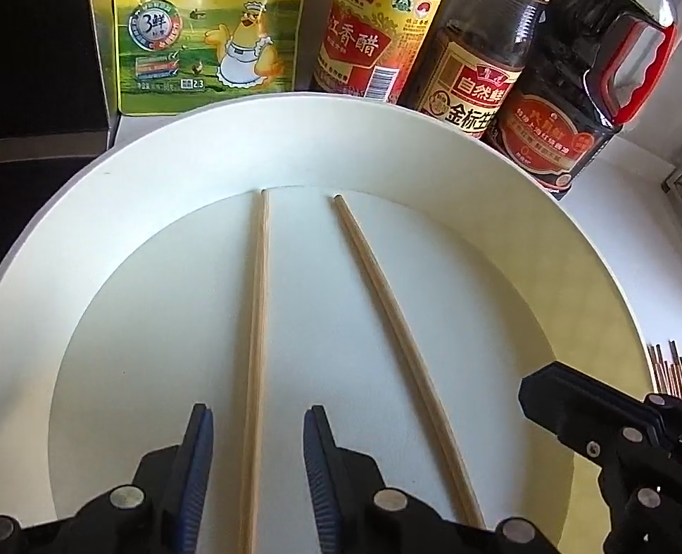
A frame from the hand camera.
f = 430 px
The camera's distance to the broad white plate at (x=13, y=288) comes out to 11.3 cm.
Looking at the spot at (x=534, y=350) and the spot at (x=591, y=490), the camera sits closer to the spot at (x=591, y=490).
Of the two, the spot at (x=542, y=242) and the spot at (x=207, y=357), the farther is the spot at (x=542, y=242).
